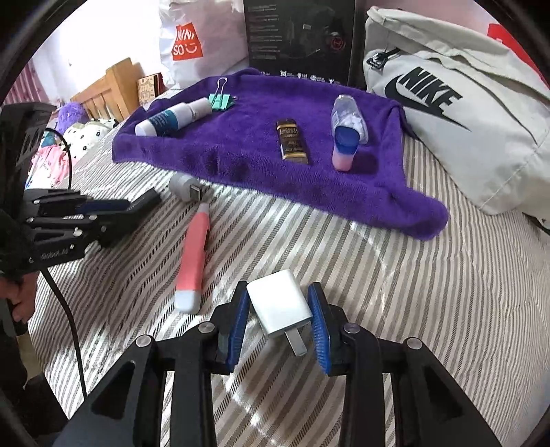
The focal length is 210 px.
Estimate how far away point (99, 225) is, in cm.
12.4
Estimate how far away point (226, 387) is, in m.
0.097
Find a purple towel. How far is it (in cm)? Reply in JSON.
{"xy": [247, 131], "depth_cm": 22.6}
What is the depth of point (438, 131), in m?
0.171
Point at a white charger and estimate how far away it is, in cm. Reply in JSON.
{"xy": [281, 308], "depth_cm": 9.9}
